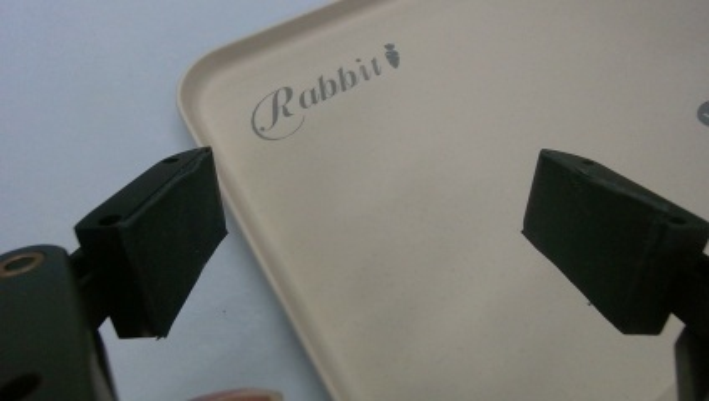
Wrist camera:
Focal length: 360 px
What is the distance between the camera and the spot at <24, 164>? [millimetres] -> ~188 millimetres
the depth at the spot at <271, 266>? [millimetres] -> ~166 millimetres
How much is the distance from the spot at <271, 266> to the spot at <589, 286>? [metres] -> ~0.125 metres
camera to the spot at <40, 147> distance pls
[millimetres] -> ~192 millimetres
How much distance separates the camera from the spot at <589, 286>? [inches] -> ~3.1 inches
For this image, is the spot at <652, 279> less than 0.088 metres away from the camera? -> yep
